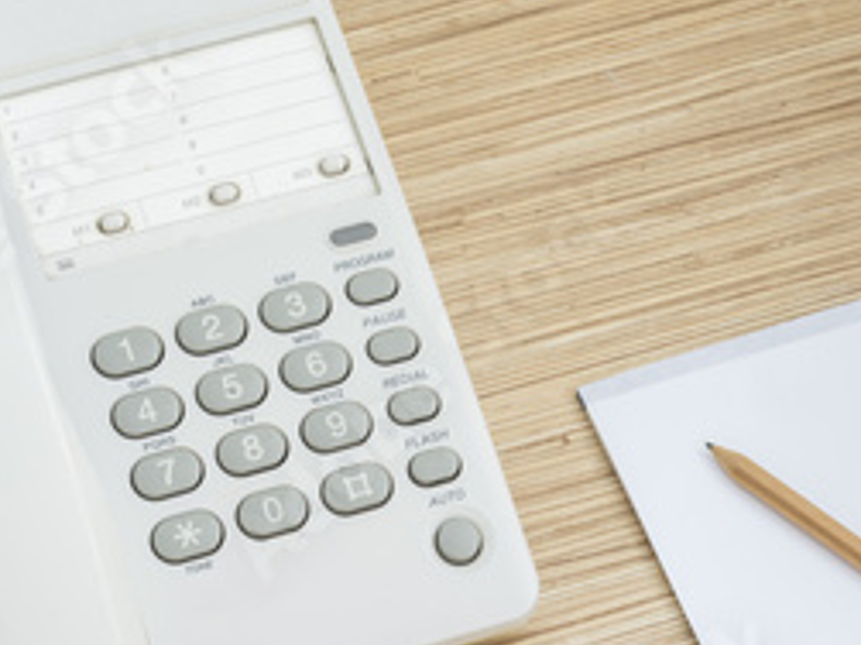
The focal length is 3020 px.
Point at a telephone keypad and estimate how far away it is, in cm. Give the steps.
Position in the image: (262, 430)
Endpoints: (114, 403), (461, 458)
Apparent size = √((461 − 114)² + (458 − 403)²) = 351 px
Actual size ≈ 8.9 cm
Depth = focal length × actual size ÷ apparent size = 3020 × 8.9 ÷ 351 = 76.6 cm
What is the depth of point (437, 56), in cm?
87.1
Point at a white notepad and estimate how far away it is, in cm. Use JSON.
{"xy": [787, 581], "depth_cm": 79.4}
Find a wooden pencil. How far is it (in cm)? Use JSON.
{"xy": [842, 540], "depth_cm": 79.4}
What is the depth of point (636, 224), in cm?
84.5
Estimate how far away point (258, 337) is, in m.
0.776
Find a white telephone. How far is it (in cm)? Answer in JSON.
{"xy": [118, 331], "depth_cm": 77.4}
